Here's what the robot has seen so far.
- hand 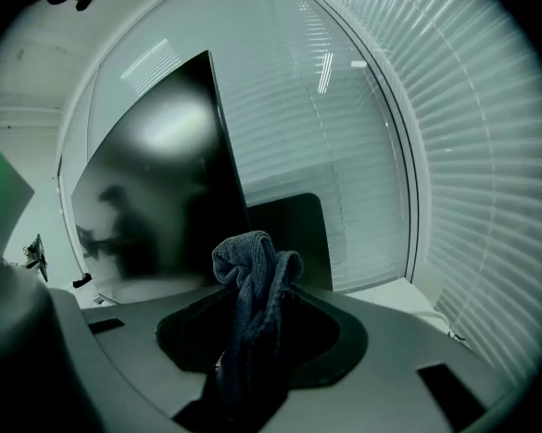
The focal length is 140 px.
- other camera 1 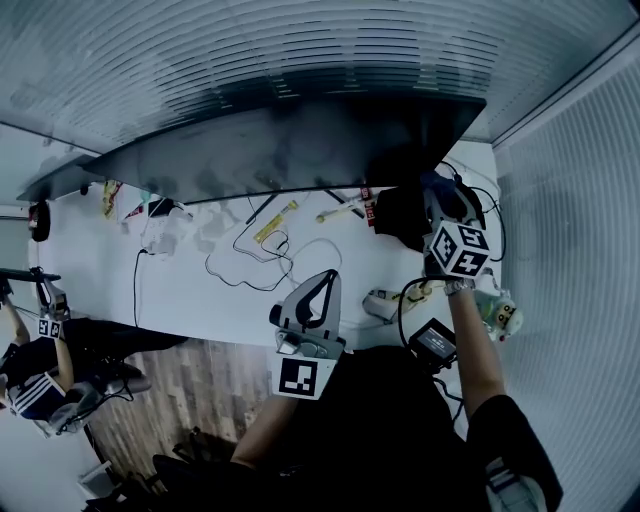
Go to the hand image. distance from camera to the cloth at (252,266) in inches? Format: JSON {"estimate_in": 3.6}
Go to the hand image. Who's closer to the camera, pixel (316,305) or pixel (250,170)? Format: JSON {"estimate": "pixel (316,305)"}
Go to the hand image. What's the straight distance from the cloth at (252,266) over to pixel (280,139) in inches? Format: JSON {"estimate_in": 11.1}
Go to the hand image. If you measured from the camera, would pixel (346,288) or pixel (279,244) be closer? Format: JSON {"estimate": "pixel (279,244)"}
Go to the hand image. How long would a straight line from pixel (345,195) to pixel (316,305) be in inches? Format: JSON {"estimate_in": 11.3}
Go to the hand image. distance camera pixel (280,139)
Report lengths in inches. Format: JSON {"estimate_in": 11.1}
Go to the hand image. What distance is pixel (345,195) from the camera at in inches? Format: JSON {"estimate_in": 11.5}
